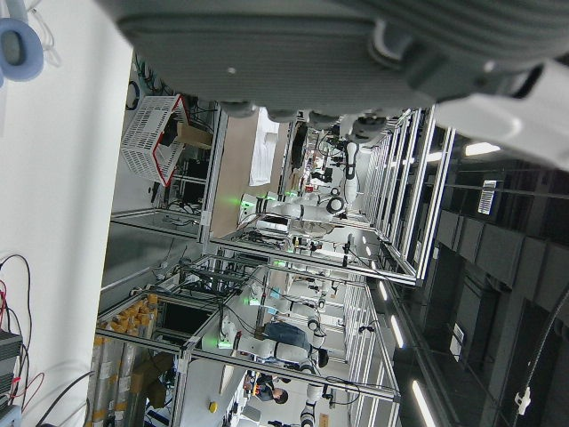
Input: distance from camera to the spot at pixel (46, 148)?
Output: Roughly 89.0cm
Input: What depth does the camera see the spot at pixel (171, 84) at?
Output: Roughly 11.8cm
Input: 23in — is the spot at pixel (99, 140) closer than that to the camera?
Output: No
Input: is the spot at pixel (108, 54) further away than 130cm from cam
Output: No
